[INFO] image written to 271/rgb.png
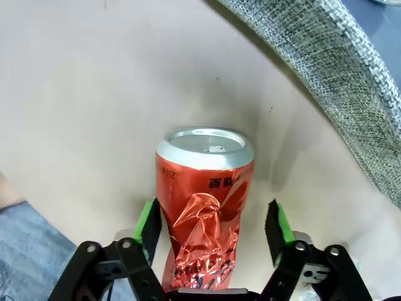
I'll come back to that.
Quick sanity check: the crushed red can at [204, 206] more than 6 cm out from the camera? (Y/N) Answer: Y
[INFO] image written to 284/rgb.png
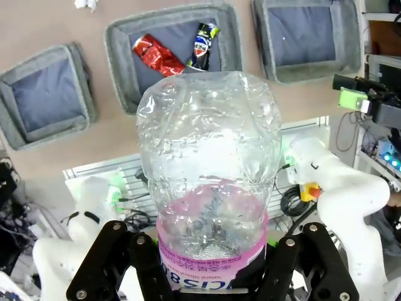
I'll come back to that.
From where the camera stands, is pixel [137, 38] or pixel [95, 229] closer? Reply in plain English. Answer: In this photo, of pixel [137, 38] and pixel [95, 229], the one closer to the camera is pixel [137, 38].
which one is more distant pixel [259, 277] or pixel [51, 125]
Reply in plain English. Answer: For pixel [259, 277] versus pixel [51, 125], the deeper object is pixel [51, 125].
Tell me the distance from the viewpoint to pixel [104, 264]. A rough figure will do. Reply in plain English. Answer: From the lens, pixel [104, 264] is about 9 cm away.
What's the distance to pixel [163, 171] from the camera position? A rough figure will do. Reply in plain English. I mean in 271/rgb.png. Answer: Relative to the camera, pixel [163, 171] sits at a depth of 11 cm.
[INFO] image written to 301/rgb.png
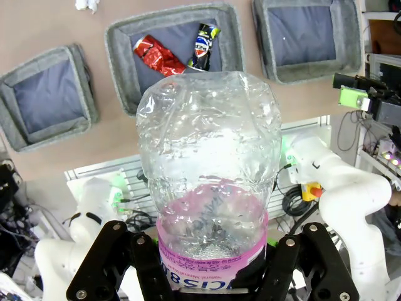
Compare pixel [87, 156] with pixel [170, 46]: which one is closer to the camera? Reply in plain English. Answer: Measured from the camera, the closer of pixel [87, 156] and pixel [170, 46] is pixel [170, 46].
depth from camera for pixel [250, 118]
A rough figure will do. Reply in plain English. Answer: Measured from the camera, pixel [250, 118] is 9 cm away.
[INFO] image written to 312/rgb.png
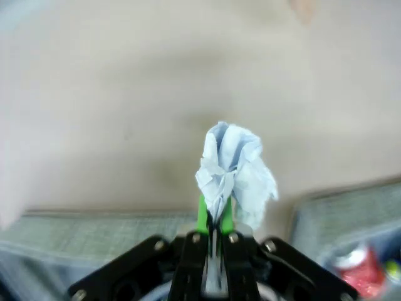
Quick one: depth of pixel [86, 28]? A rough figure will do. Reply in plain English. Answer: The range from the camera to pixel [86, 28] is 19 cm.
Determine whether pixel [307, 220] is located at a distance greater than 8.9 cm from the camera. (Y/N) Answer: Y
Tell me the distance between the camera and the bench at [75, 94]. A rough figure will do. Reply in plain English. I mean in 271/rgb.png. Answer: The range from the camera to the bench at [75, 94] is 14 cm.
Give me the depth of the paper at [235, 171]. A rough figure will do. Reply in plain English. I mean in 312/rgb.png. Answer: From the lens, the paper at [235, 171] is about 13 cm away.
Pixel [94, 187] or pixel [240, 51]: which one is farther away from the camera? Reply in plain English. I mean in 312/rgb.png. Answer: Between pixel [240, 51] and pixel [94, 187], the one that lies farther from the camera is pixel [94, 187].
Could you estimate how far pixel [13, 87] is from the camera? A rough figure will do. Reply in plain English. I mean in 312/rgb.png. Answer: The z-distance from the camera to pixel [13, 87] is 21 cm.
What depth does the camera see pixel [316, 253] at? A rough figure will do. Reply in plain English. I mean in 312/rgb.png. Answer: The estimated depth of pixel [316, 253] from the camera is 16 cm.
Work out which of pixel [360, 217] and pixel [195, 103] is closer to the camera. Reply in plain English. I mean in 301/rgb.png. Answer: Looking at pixel [360, 217] and pixel [195, 103], the camera sits closer to pixel [195, 103].
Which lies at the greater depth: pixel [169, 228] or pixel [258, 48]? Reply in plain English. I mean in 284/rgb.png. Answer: Of the two, pixel [169, 228] and pixel [258, 48], the farther is pixel [258, 48].
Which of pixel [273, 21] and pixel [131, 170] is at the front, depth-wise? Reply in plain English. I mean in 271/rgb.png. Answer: Checking pixel [273, 21] against pixel [131, 170], the one with less depth is pixel [273, 21].
